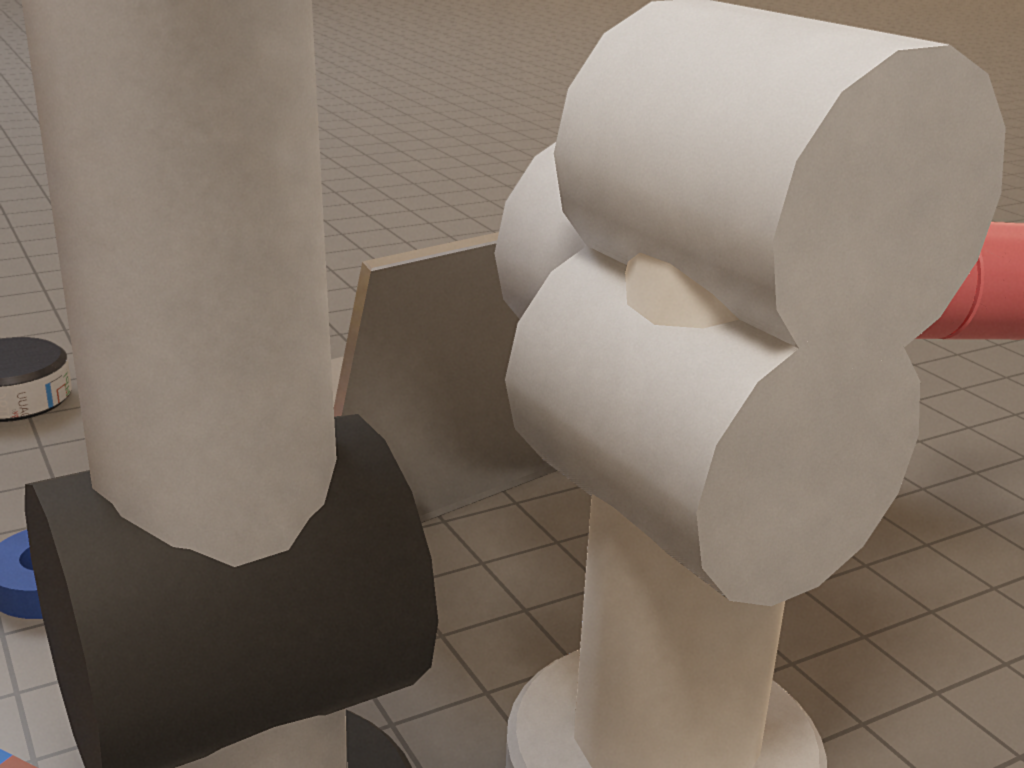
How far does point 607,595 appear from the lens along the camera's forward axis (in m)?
0.46

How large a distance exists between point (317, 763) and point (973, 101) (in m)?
0.33

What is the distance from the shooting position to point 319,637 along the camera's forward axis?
39.3 cm

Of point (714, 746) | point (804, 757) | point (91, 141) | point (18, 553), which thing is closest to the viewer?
point (91, 141)

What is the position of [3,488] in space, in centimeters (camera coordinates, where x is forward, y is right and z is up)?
(76.2, -33.3, -6.8)

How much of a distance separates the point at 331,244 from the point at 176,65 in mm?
926

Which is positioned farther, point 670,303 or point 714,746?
point 714,746

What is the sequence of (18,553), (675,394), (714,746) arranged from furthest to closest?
(18,553) > (714,746) > (675,394)

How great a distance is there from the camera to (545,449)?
466mm

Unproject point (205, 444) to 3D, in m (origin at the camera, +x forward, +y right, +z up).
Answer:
(0.363, -0.096, -0.019)

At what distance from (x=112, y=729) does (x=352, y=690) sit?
0.279 feet

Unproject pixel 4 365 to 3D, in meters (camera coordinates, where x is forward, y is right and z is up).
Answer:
(0.851, -0.372, 0.014)

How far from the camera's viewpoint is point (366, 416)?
2.070 feet

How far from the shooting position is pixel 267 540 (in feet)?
1.26

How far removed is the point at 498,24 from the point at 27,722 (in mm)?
2428

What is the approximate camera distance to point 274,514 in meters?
0.38

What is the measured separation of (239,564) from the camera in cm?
38.1

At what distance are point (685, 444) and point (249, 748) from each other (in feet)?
0.62

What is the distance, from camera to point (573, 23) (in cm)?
281.9

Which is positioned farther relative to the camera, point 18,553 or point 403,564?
point 18,553

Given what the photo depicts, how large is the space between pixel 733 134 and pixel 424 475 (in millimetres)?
385

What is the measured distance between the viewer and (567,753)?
1.670ft
